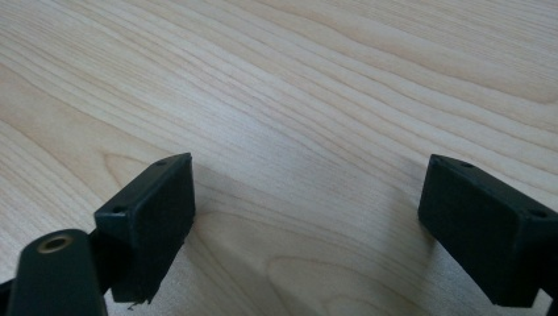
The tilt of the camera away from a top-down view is 28°.
